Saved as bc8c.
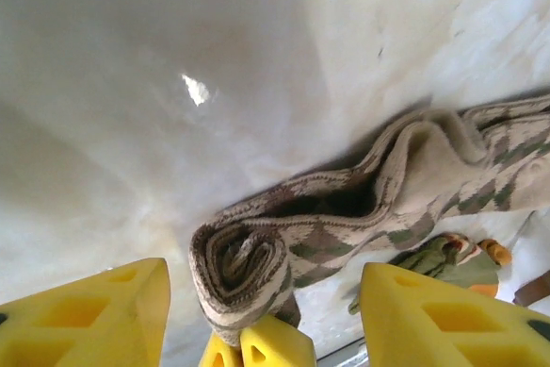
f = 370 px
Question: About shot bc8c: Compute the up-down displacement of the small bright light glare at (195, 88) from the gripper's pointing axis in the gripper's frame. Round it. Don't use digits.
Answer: two inches up

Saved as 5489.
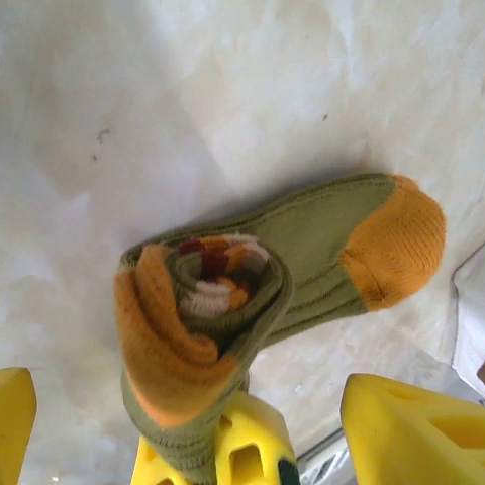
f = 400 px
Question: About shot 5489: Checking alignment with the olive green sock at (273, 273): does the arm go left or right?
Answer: right

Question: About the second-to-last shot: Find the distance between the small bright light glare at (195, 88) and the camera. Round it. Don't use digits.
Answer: three inches

